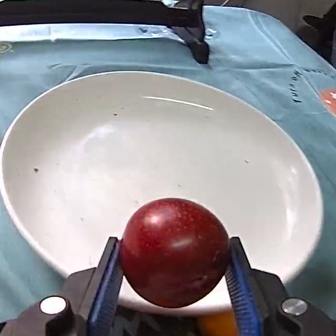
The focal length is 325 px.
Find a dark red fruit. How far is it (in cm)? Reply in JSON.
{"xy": [175, 252], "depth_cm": 9.5}
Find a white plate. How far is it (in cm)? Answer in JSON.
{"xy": [46, 122], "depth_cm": 26.3}
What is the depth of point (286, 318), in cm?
7.4
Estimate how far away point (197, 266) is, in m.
0.096
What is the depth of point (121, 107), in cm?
31.7
